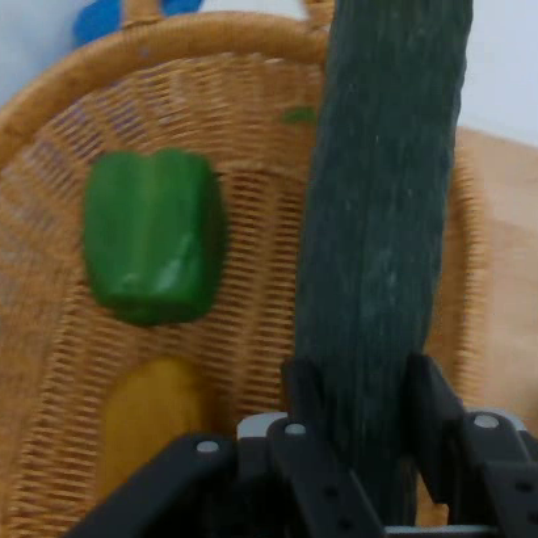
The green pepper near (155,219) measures 6.7 cm across.
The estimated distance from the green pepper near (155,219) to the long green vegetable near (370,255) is 17.8 cm.
